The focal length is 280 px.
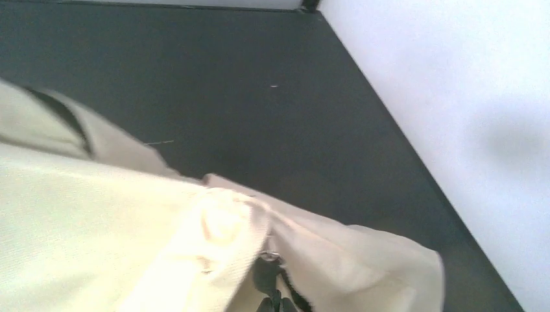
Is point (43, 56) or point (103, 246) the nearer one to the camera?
point (103, 246)

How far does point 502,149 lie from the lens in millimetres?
360

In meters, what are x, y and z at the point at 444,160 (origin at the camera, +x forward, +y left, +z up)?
(0.431, -0.267, -0.005)

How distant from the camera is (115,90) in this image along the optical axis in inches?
13.80

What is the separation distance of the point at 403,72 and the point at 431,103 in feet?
0.24

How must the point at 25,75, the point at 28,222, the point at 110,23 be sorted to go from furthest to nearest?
1. the point at 110,23
2. the point at 25,75
3. the point at 28,222

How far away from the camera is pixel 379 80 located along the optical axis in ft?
1.67

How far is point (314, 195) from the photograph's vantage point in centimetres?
35.6

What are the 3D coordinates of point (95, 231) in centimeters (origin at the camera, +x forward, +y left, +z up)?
(12.4, 7.9, -3.3)

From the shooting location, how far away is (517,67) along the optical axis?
1.086ft

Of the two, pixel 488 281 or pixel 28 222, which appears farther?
pixel 488 281

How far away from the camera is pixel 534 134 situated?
329 millimetres

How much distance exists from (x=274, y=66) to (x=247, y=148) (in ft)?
0.57

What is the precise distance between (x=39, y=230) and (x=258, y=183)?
239mm

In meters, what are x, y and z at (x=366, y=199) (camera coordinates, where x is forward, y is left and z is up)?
(0.378, -0.127, -0.057)

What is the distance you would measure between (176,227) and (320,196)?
0.833 feet

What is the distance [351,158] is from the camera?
408 mm

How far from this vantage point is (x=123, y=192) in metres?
0.12

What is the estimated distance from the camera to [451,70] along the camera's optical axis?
15.64 inches

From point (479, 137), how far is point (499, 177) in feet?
0.19

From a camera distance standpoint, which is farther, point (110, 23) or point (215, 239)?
point (110, 23)

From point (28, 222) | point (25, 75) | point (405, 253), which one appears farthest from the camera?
point (25, 75)

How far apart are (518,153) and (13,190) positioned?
1.552 feet
